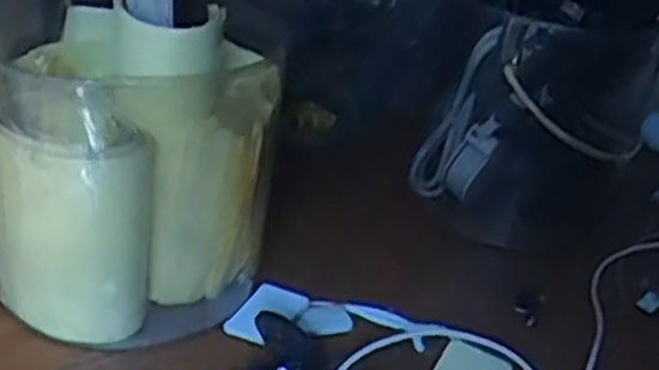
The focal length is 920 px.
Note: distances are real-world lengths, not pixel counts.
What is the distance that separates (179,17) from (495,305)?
20.6 cm

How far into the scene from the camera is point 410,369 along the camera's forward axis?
0.401 meters

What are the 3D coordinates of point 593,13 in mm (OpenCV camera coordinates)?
(141, -92, 491)

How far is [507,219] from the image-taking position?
49.6 cm

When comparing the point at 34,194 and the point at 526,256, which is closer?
the point at 34,194

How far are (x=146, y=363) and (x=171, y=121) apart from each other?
103mm

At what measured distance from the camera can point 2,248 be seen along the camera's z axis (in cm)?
38.6

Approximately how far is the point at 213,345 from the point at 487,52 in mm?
204

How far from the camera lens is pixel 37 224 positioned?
0.366m

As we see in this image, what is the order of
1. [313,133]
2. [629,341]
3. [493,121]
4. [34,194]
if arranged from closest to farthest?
[34,194] < [629,341] < [493,121] < [313,133]

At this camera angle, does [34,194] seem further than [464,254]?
No

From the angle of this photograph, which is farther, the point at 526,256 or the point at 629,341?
the point at 526,256

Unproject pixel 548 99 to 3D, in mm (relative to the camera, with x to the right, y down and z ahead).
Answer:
(106, -41, 446)

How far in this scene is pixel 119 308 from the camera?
0.392 meters

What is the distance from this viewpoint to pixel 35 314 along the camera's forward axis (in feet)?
1.273

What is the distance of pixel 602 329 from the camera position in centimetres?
42.5

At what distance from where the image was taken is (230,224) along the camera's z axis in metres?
0.412

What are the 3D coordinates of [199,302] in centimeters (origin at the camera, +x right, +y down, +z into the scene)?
(-6.0, 5.4, 42.0)

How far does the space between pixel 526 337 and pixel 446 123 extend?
0.136m

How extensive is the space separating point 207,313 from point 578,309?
0.181m

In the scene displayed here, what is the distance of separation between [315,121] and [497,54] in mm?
136

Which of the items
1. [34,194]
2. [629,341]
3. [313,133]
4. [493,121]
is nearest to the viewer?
[34,194]

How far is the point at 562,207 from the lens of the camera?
0.489m
